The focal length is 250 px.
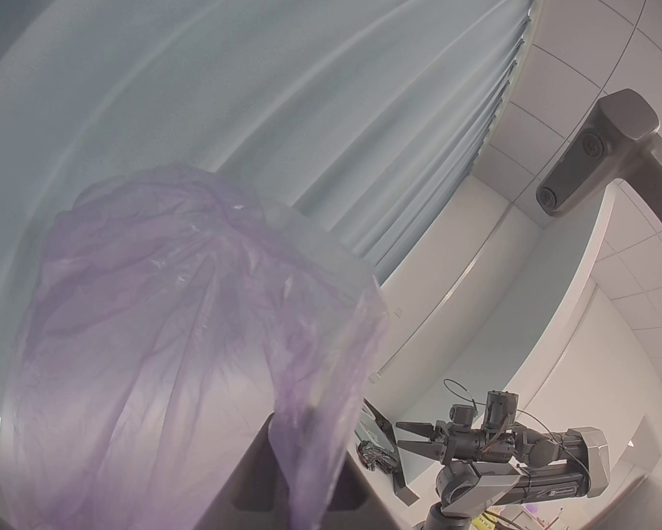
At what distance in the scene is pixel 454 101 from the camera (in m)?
0.812

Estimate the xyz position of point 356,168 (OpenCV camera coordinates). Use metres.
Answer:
(0.066, -0.236, 0.607)

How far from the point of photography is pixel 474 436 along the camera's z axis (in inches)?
13.54

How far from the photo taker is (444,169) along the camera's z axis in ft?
4.536

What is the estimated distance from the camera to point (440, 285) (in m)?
2.485

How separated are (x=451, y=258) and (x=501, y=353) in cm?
110.1

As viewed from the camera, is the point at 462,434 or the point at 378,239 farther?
the point at 378,239

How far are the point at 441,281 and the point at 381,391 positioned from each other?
124.0 cm

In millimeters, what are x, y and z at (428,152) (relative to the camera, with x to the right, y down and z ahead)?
(397, -446, 951)

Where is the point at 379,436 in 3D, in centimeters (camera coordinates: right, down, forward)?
(40.2, 126.3, 164.8)

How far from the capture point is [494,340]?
1961 millimetres

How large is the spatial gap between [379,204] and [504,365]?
1.500 metres

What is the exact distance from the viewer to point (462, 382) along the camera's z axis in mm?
1880

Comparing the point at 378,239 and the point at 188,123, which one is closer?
the point at 188,123

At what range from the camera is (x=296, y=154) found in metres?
0.402

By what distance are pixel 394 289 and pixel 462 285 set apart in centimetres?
70.6

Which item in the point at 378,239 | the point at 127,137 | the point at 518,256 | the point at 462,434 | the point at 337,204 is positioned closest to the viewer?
the point at 127,137

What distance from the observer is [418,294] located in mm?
2487

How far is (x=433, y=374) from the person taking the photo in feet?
7.587

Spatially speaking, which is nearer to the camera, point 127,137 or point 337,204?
point 127,137

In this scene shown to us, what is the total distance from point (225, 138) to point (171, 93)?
0.262 ft

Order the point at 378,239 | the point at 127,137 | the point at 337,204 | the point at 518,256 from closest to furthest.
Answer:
the point at 127,137 < the point at 337,204 < the point at 378,239 < the point at 518,256

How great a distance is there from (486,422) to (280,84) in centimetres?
57.9
